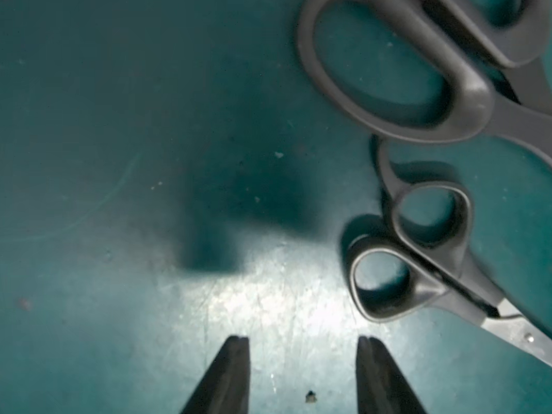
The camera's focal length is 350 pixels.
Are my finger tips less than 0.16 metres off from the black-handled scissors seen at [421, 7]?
yes
